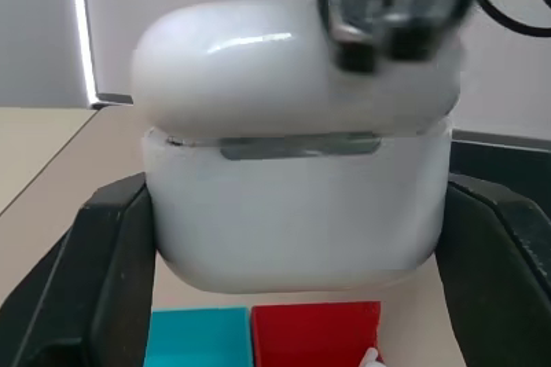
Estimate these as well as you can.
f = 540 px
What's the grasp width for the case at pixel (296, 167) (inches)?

1.9 inches

